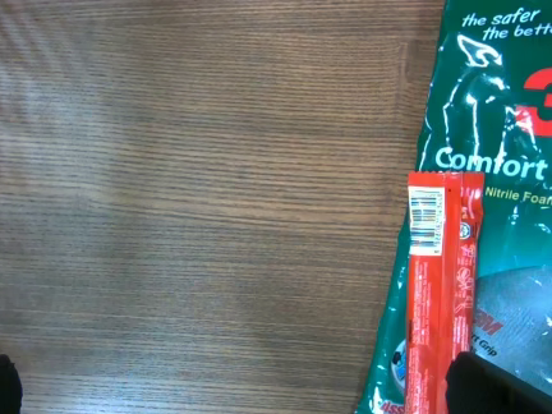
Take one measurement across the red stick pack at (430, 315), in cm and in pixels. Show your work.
Actual size ≈ 2.8 cm
Endpoints: (407, 315), (471, 317)
Apparent size = √((471 − 407)² + (317 − 315)²) = 64 px
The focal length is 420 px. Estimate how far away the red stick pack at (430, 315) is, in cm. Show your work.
Distance = focal length × actual size / apparent size = 420 × 2.8 / 64 = 18.4 cm
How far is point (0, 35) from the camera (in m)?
0.225
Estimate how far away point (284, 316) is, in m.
0.220
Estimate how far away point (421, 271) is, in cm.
19.4
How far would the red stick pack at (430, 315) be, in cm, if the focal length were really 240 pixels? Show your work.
Distance = focal length × actual size / apparent size = 240 × 2.8 / 64 = 10.5 cm
